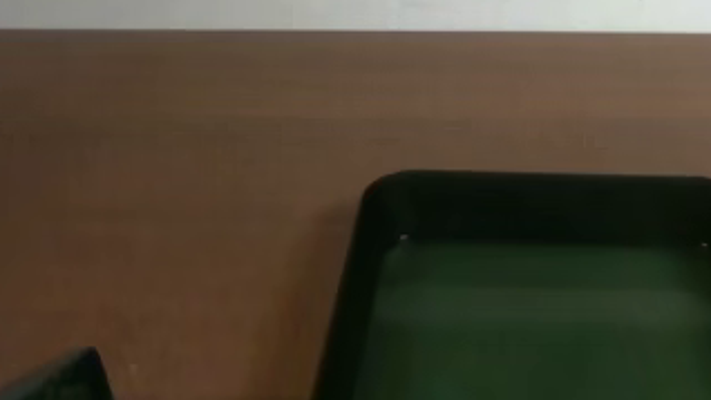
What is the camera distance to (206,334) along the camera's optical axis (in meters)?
0.35

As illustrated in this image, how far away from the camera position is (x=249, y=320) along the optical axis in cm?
35.2

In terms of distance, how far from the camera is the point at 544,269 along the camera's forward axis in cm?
35.3

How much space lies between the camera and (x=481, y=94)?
51.7cm

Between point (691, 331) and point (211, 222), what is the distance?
0.25 metres

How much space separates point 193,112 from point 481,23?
0.821 feet

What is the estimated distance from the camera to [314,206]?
421mm

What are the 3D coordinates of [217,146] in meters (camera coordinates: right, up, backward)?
(-0.086, 0.035, -0.482)

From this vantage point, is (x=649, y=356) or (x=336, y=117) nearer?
(x=649, y=356)

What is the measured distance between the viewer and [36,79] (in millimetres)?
582

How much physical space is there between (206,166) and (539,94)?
0.23 metres

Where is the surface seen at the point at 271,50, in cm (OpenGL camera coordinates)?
(-6.7, 12.3, -60.2)

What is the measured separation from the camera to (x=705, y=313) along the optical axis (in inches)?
12.49

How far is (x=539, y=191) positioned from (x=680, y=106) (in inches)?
7.82

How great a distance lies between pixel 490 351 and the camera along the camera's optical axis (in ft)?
1.03

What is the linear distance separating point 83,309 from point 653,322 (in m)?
0.26

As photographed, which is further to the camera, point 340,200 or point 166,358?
point 340,200

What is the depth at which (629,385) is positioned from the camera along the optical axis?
0.29m

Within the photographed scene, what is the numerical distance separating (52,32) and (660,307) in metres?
0.55

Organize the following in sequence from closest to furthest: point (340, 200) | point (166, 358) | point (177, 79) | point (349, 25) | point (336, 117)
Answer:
point (166, 358) < point (340, 200) < point (336, 117) < point (177, 79) < point (349, 25)

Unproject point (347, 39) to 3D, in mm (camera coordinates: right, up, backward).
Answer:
(-6, 136, -611)

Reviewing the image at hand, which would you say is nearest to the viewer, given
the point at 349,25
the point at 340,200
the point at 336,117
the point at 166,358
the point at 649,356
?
the point at 649,356

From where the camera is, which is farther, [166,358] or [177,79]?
[177,79]
